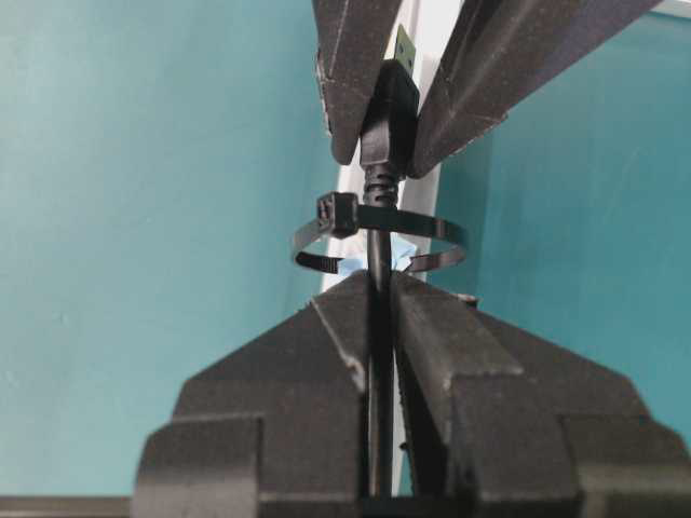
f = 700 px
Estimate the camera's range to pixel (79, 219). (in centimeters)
22.9 centimeters

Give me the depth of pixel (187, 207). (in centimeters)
23.2 centimeters

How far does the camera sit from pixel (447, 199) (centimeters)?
23.7 centimeters

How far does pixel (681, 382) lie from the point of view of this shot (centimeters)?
22.9 centimeters

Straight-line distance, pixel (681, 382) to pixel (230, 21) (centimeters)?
19.6 centimeters

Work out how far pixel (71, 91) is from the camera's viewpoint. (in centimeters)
23.8 centimeters

